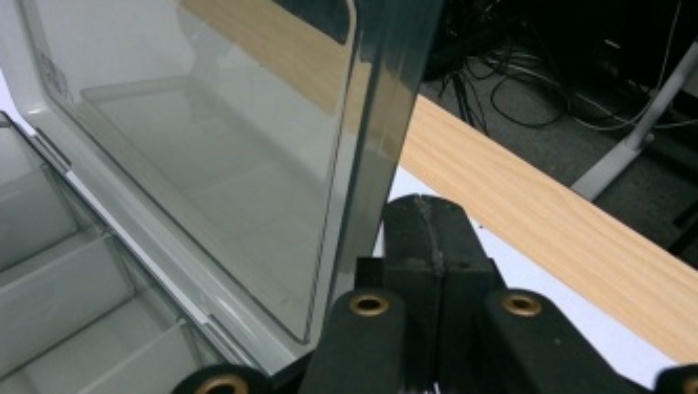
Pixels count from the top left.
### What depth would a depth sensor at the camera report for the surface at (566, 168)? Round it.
1.3 m

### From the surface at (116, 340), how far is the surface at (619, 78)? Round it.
1.9 m

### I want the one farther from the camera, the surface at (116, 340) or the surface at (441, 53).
the surface at (441, 53)

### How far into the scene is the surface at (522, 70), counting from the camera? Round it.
1.7 m

